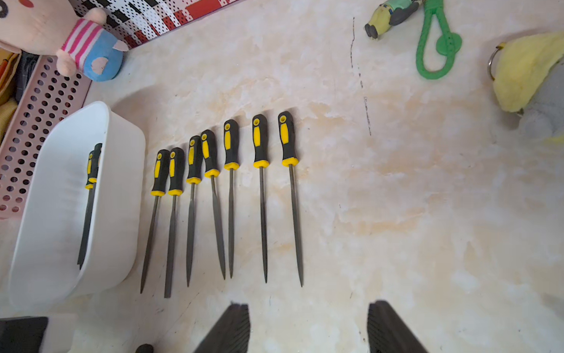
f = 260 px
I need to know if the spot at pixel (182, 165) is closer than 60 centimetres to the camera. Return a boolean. True
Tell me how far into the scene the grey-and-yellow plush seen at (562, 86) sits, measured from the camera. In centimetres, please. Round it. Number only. 15
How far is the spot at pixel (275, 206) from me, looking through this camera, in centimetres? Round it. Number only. 28
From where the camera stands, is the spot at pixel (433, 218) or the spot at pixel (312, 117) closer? spot at pixel (433, 218)
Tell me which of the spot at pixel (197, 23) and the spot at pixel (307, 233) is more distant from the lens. spot at pixel (197, 23)
